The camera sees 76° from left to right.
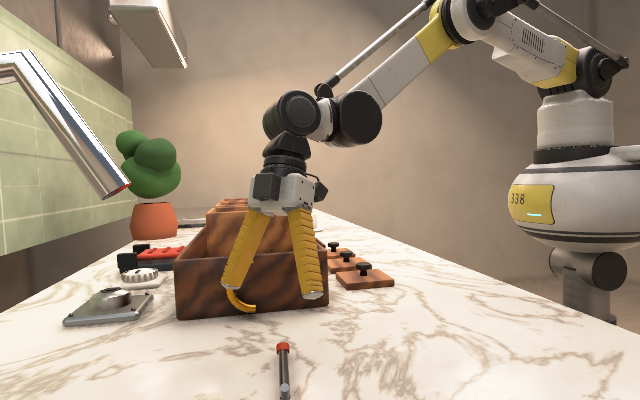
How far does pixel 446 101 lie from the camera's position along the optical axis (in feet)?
13.149

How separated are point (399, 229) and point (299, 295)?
3322 millimetres

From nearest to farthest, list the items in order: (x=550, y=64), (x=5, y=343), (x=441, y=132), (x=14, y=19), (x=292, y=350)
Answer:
(x=292, y=350)
(x=5, y=343)
(x=550, y=64)
(x=14, y=19)
(x=441, y=132)

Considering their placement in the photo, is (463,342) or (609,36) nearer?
(463,342)

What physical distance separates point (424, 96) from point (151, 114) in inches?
99.13

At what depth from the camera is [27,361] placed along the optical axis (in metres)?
0.584

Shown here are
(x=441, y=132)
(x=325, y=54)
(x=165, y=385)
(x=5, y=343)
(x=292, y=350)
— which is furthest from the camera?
(x=441, y=132)

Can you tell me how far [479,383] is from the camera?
472 millimetres

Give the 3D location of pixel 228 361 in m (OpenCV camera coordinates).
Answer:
(-0.125, 0.220, 0.557)

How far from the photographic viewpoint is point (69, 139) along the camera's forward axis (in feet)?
1.021

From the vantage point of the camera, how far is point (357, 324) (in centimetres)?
67.7

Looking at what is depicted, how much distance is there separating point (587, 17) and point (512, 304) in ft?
15.577

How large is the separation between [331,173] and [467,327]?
3221mm

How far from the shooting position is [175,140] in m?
3.566

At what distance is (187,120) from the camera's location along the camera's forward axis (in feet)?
11.734

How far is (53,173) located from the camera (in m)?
1.840

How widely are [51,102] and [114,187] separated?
0.253ft

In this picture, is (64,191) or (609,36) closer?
(64,191)

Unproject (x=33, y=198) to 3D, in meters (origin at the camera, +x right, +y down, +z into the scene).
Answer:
(-1.160, -0.006, 1.655)

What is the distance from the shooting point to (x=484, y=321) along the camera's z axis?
0.667 m

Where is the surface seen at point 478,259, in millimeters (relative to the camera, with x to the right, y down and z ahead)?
(1608, 604, 4148)

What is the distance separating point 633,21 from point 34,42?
4757 mm

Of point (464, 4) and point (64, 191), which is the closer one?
point (464, 4)
